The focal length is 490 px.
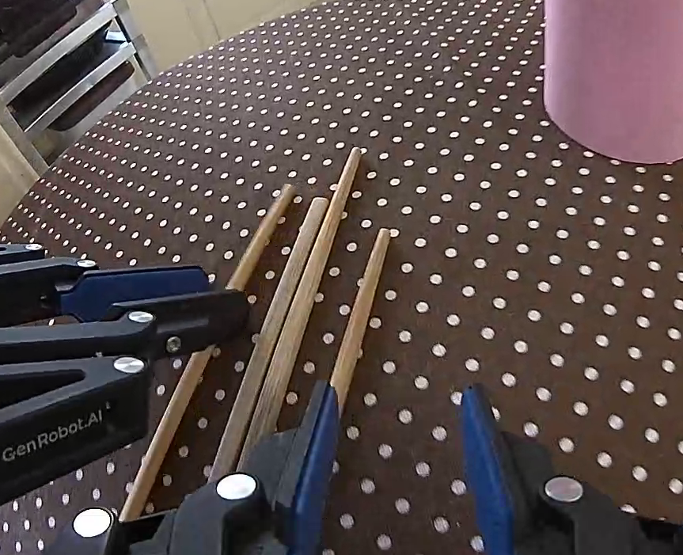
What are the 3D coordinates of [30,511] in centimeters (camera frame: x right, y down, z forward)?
(-12.3, 8.9, 14.6)

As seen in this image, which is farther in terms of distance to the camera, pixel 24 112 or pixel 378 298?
pixel 24 112

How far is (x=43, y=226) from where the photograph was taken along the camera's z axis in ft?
0.813

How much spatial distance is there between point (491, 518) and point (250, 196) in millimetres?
170

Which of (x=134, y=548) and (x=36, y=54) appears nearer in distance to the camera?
(x=134, y=548)

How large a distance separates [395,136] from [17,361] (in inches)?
6.90

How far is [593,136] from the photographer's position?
17.5 cm

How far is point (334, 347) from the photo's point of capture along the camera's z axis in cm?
15.9

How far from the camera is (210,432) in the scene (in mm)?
151

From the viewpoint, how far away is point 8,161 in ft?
1.079

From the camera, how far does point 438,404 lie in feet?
0.452

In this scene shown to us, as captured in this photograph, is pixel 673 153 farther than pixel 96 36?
No

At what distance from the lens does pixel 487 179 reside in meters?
0.184

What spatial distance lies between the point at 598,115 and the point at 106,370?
188 mm

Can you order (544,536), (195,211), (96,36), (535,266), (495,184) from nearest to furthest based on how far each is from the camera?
(544,536) → (535,266) → (495,184) → (195,211) → (96,36)

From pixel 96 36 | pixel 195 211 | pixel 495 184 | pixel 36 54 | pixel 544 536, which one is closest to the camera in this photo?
pixel 544 536

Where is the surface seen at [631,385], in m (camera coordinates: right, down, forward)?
(0.085, 0.033, 0.124)

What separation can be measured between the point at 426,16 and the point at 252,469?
0.930ft

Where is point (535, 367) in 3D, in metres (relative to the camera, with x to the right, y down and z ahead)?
(0.057, 0.027, 0.136)

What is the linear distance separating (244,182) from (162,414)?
4.34 inches

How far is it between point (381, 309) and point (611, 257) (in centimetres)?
8.1

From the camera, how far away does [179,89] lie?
0.295m

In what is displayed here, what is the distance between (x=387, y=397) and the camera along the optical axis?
143 millimetres
